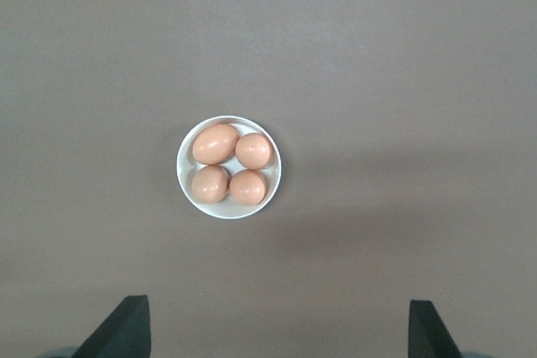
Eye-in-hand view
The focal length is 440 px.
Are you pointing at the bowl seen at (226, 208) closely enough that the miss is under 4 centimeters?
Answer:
No
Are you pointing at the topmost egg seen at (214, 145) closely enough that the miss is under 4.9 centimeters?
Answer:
No
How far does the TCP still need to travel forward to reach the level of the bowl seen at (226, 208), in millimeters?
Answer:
Approx. 354 millimeters
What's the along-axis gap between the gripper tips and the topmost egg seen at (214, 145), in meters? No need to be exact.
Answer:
Approx. 0.35 meters
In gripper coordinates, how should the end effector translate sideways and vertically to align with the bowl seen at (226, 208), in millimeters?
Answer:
Left: 87 millimeters / down: 53 millimeters
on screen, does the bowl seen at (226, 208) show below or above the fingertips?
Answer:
Above
